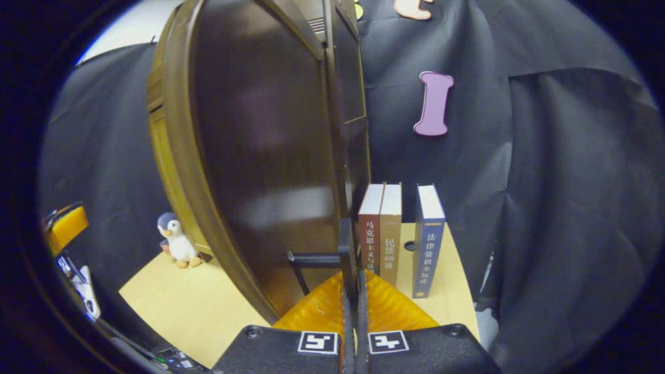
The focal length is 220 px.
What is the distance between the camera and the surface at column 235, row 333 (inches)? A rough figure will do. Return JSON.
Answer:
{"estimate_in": 15}
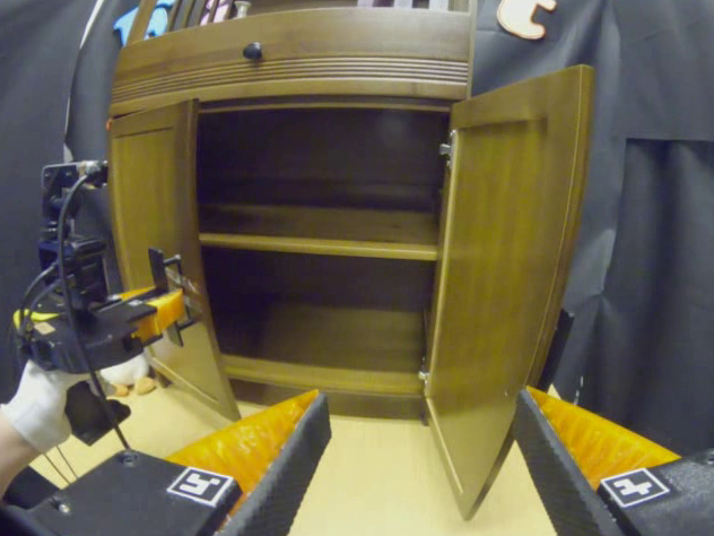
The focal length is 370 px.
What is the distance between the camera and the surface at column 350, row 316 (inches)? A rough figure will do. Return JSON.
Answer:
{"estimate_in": 34}
